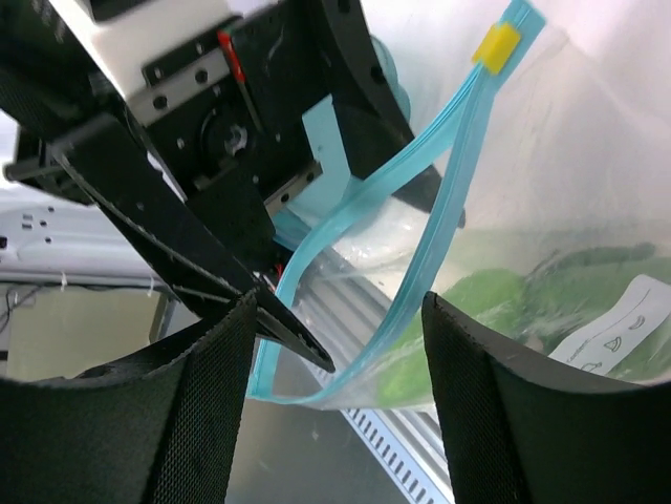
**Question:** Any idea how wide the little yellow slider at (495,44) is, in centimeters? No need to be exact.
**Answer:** 1 cm

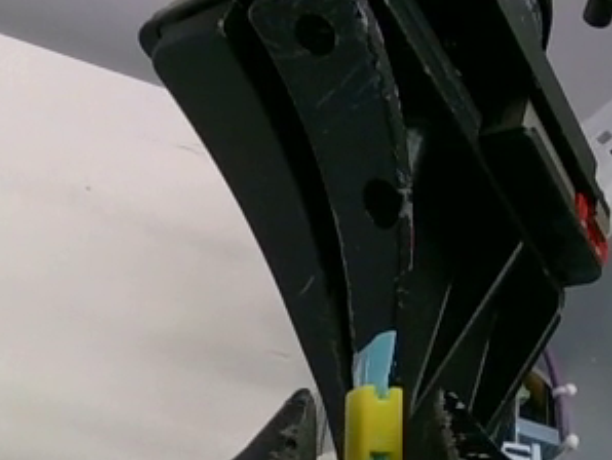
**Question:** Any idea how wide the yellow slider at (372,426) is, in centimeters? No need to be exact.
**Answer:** 1 cm

